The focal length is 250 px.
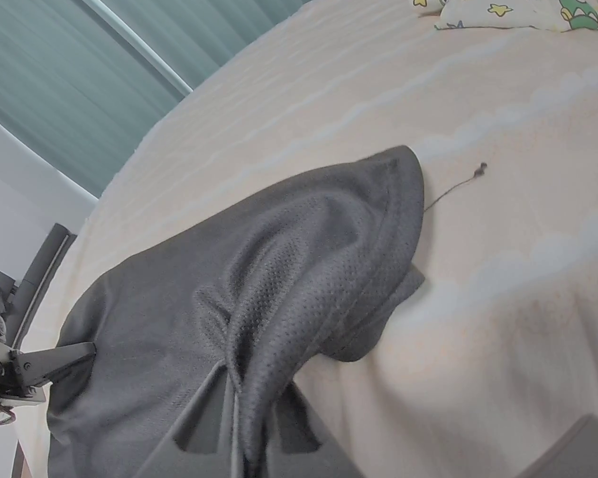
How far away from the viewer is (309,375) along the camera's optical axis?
0.323 ft

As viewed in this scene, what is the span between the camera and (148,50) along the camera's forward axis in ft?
3.375

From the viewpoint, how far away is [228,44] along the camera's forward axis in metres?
1.120

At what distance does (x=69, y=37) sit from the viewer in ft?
2.616

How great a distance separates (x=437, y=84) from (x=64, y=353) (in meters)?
0.352

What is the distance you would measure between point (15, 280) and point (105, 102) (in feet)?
5.288

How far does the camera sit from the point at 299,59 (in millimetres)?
349

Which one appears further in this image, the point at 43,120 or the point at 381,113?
the point at 43,120

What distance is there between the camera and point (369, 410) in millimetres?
82

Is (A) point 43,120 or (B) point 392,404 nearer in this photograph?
(B) point 392,404

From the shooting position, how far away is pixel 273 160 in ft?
0.697

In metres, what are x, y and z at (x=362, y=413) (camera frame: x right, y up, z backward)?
(0.026, -0.065, -0.083)

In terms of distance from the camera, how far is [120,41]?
94.2 cm

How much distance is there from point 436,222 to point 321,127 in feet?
0.437

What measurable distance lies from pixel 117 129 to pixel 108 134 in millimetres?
104

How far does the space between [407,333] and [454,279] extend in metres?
0.029

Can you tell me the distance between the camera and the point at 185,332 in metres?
0.124

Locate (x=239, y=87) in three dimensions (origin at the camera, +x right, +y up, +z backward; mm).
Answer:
(-112, 318, -452)

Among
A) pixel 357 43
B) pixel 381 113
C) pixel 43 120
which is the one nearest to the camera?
pixel 381 113

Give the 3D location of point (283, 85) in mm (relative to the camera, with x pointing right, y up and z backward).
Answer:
(-14, 218, -315)

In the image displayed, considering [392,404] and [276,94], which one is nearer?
[392,404]

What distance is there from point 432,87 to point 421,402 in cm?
18.7

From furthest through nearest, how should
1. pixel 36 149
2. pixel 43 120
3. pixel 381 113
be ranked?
pixel 36 149
pixel 43 120
pixel 381 113
